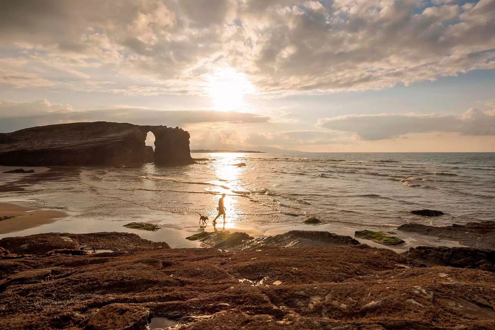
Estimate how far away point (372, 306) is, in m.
3.926
